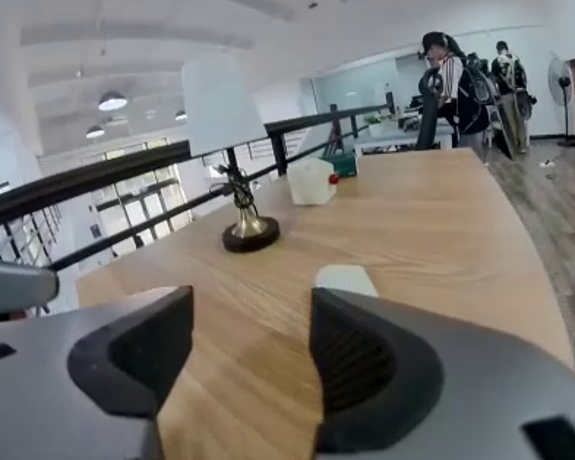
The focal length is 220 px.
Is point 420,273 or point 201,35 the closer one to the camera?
point 420,273

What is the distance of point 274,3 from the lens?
3074 mm

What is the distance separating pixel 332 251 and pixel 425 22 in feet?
17.414

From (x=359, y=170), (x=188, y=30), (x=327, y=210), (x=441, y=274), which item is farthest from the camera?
(x=188, y=30)

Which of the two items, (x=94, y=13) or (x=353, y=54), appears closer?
(x=94, y=13)

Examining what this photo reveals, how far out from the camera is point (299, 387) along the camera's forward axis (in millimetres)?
199

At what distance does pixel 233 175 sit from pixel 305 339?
32.3 cm

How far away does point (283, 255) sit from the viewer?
417 millimetres

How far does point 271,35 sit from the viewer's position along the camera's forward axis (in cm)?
418.7

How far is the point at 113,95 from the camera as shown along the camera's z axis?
2.733 metres

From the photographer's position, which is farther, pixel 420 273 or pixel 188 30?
pixel 188 30

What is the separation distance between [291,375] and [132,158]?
0.693 meters

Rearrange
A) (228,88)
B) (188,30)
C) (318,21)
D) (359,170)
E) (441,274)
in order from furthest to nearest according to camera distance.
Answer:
(318,21)
(188,30)
(359,170)
(228,88)
(441,274)

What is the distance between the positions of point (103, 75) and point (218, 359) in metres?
6.005

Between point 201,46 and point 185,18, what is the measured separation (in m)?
1.109

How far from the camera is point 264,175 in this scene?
1.098 m

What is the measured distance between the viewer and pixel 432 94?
1.039 metres

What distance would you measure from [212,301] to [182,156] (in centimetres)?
58.0

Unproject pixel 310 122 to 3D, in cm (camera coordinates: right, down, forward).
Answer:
(18.0, -72.7, 140.9)

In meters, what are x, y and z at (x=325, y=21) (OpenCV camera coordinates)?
(1.059, -4.463, 3.578)

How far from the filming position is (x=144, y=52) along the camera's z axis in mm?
3140

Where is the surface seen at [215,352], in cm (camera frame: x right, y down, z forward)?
(-7.9, 14.7, 24.5)

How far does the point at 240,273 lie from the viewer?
387mm
